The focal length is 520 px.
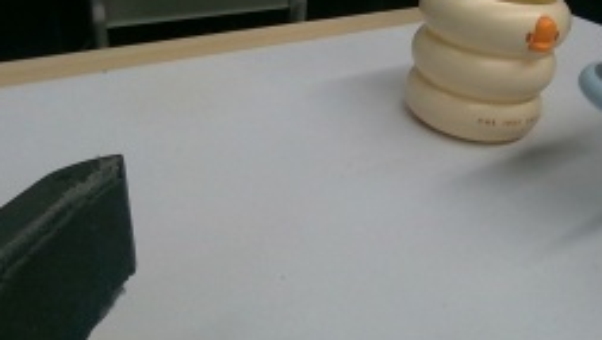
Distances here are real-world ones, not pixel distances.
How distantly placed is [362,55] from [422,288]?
0.292m

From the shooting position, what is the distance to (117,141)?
32.9 centimetres

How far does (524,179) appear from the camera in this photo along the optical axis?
33.0 centimetres

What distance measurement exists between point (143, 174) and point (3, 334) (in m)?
0.247

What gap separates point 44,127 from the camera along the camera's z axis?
1.101 ft

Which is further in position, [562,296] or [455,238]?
[455,238]

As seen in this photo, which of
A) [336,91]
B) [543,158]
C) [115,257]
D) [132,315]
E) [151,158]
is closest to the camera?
[115,257]

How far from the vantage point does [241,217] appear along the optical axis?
0.277 m

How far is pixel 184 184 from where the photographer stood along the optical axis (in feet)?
0.975

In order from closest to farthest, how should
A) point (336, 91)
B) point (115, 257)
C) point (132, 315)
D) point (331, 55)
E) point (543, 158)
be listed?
point (115, 257)
point (132, 315)
point (543, 158)
point (336, 91)
point (331, 55)

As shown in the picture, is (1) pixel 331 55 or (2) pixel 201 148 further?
(1) pixel 331 55

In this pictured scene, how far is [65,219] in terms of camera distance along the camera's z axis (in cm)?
7.2

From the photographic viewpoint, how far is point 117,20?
1.629 metres

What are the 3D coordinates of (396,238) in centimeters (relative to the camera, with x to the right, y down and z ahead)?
(5.1, 3.6, 27.2)

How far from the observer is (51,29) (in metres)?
1.343

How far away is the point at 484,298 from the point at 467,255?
0.095 ft

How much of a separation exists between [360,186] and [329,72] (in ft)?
0.546

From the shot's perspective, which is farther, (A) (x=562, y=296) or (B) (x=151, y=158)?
(B) (x=151, y=158)

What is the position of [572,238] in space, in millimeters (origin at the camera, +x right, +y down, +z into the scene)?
(153, 39, 283)

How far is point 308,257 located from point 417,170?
0.110 m

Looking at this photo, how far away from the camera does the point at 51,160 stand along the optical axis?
305mm

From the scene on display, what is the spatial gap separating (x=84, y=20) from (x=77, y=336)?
1.718m

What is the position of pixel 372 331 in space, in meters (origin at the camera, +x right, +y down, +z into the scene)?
(0.031, 0.069, 0.222)
